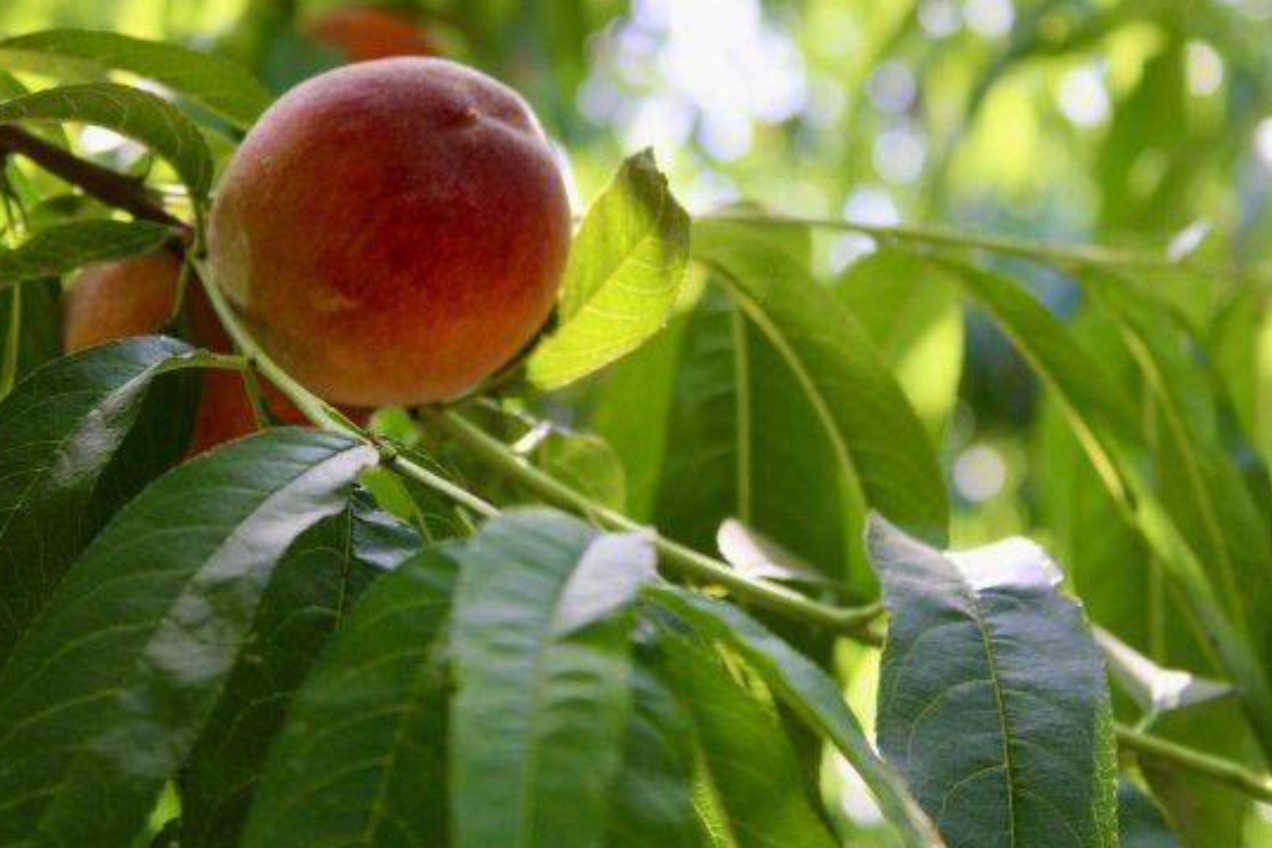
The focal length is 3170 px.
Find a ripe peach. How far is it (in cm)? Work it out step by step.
Location: (394, 228)
Edge pixels: (242, 318), (545, 143)
Span in the image = √((545 − 242)² + (318 − 143)²) = 350 px
Physical span ≈ 6.9 cm
Depth = focal length × physical span ÷ span in the image = 3170 × 6.9 ÷ 350 = 62.5 cm
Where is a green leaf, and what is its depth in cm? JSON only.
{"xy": [1133, 484], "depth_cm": 72.7}
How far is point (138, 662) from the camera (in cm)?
48.2
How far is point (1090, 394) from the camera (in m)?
0.731
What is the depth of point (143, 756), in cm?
47.4
